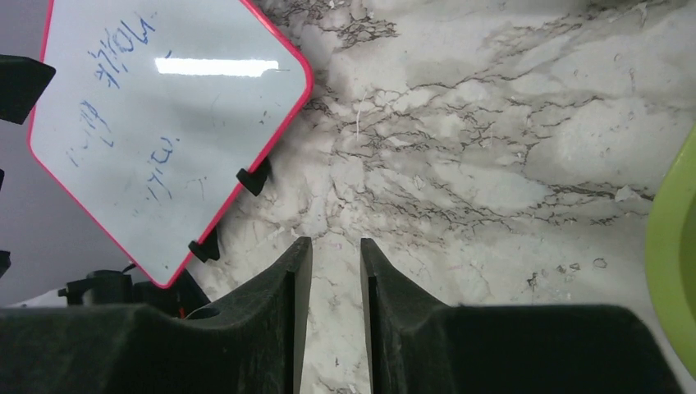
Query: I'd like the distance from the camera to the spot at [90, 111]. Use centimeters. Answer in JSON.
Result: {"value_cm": 43.2}
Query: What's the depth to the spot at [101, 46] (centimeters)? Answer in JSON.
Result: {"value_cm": 38.5}
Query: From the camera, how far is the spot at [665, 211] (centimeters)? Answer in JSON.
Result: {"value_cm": 10.6}
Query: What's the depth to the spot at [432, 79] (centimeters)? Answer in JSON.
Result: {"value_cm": 25.3}
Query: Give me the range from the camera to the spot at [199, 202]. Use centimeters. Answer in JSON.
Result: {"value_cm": 41.9}
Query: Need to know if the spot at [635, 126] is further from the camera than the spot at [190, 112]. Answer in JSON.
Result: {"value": false}
